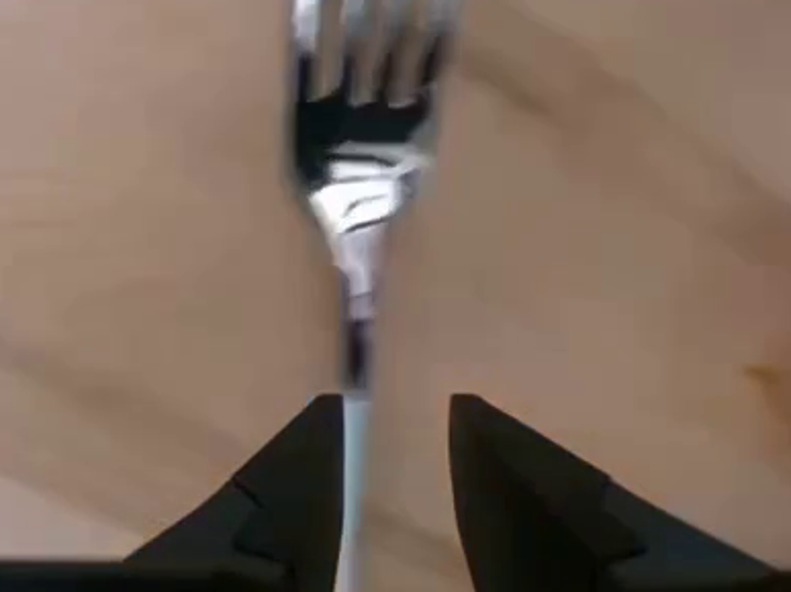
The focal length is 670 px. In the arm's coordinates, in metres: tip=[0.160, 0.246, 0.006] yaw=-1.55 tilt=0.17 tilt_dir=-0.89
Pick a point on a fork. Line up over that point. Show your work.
Fork: at (370, 62)
Going straight down, the gripper lands at: (379, 377)
Error right in the picture ≈ -0.003 m
Error up in the picture ≈ 0.058 m
Picture right, in the arm's axes = (cos(yaw), sin(yaw)) = (cos(-1.55), sin(-1.55)) = (0.021, -1.000)
Picture up, in the arm's axes = (-sin(yaw), cos(yaw)) = (1.000, 0.021)
Move = error right × picture right + error up × picture up = -0.003 × (0.021, -1.000) + 0.058 × (1.000, 0.021) = (0.058, 0.004) m
New position = tip + move = (0.160, 0.246) + (0.058, 0.004) = (0.218, 0.250) m
Distance to move = √(0.058² + 0.004²) = 0.058 m
Lined up to begin with (within 0.02 m)? 0.058 ≥ 0.02, so no
